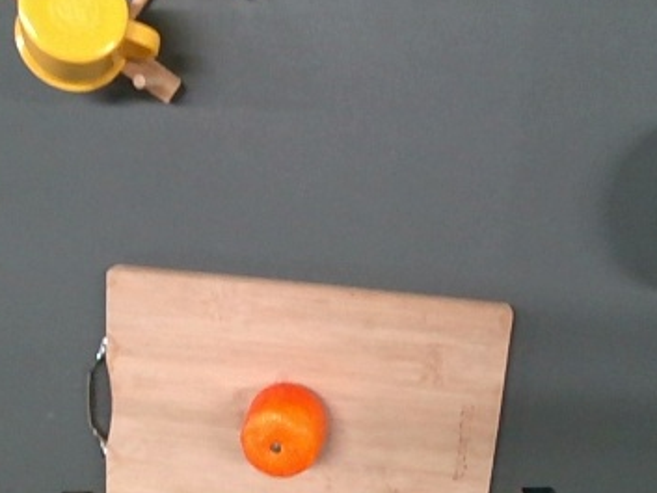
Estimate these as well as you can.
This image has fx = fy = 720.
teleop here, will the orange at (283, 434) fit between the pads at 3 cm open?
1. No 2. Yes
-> 1
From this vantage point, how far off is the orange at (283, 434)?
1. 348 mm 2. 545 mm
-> 2
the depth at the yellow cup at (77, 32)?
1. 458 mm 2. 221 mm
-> 1
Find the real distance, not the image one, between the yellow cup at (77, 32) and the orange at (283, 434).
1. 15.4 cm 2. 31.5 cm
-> 2
